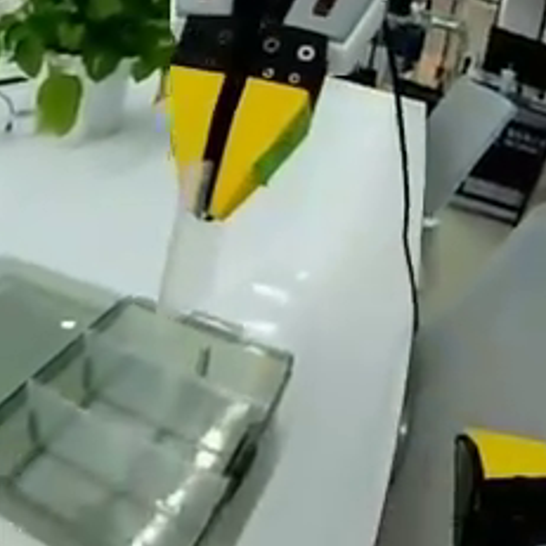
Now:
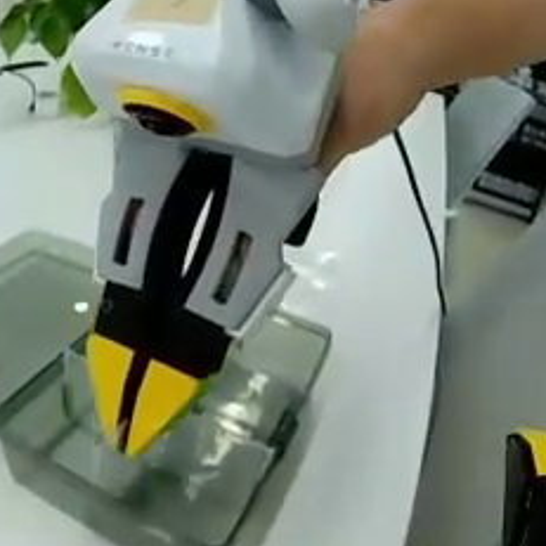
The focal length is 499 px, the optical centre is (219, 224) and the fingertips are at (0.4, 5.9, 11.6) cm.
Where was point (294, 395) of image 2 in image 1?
[253, 421]
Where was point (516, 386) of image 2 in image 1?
[487, 409]
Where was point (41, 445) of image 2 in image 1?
[7, 471]
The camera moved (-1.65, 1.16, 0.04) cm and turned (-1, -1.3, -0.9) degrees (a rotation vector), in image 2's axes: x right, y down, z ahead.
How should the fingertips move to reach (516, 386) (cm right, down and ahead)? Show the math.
Match in image 1: (487, 409)
Lens distortion: too large to triangulate
Depth by eye ≈ 25.8 cm
Right of the camera ≈ 18.5 cm
Down from the camera ≈ 10.1 cm
Offset = (right, down, depth) - fingertips = (18.5, 10.1, 25.8) - (0.4, 5.9, 11.6) = (18.1, 4.2, 14.2) cm
Would the fingertips close on that exact spot? no
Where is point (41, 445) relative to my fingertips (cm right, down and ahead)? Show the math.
Match in image 1: (7, 471)
Lens distortion: too large to triangulate
Depth by eye ≈ 22.6 cm
Right of the camera ≈ -9.1 cm
Down from the camera ≈ 11.4 cm
Offset = (right, down, depth) - fingertips = (-9.1, 11.4, 22.6) - (0.4, 5.9, 11.6) = (-9.5, 5.5, 11.0) cm
Would the fingertips close on that exact spot? no
